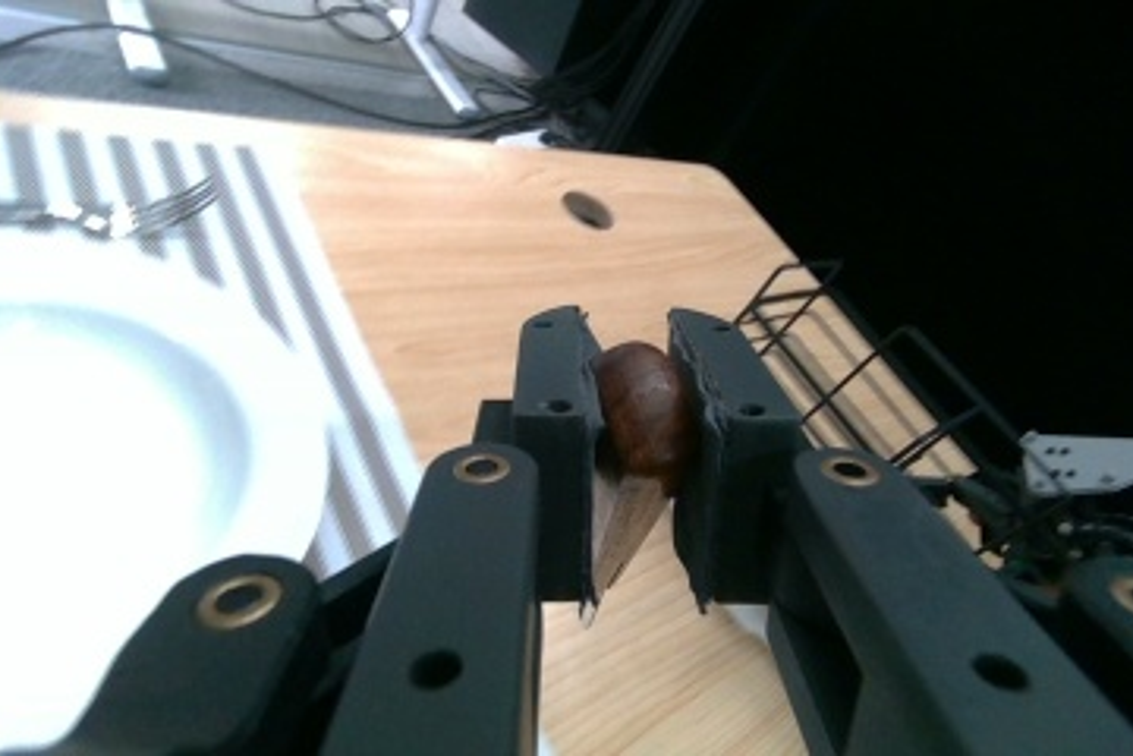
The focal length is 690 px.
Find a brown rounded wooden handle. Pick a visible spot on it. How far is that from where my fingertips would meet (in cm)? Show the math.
Where the fingertips would meet: at (643, 390), depth: about 11.2 cm
Brown rounded wooden handle: at (643, 395), depth: about 9.9 cm
Forward = object depth - fingertip depth = 9.9 - 11.2 = -1.3 cm
Right of the fingertips: about -0.1 cm
Down from the fingertips: about 0.0 cm
Distance = sqrt(forward^2 + right^2 + down^2) = sqrt((-1.3)^2 + (-0.1)^2 + 0.0^2) = 1.3 cm
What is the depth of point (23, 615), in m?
0.228
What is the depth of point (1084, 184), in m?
1.130
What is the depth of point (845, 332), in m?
0.661
